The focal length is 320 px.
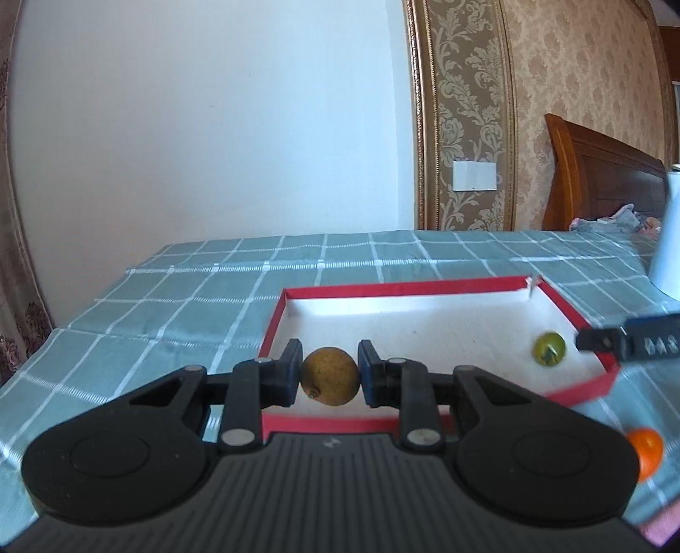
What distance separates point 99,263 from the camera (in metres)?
0.77

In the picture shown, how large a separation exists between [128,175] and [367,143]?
2.243ft

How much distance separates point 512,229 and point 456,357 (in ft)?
2.95

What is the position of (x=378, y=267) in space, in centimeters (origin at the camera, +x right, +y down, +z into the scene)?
(7.4, -0.2, 49.4)

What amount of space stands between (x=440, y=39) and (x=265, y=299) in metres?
0.86

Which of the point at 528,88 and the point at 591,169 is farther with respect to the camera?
the point at 591,169

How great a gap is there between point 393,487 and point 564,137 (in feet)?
4.34

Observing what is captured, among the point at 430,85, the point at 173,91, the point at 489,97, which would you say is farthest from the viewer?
the point at 489,97

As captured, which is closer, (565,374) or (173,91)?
(565,374)

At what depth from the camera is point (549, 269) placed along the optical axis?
0.45 meters

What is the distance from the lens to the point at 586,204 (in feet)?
3.08

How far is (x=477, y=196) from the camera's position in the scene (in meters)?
0.90

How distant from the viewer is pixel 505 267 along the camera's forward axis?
46.9cm

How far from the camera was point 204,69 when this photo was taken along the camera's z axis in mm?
672

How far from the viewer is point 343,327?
340 mm

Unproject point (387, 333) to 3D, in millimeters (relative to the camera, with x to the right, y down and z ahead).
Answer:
(58, 67, 324)

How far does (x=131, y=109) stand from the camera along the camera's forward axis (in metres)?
0.66
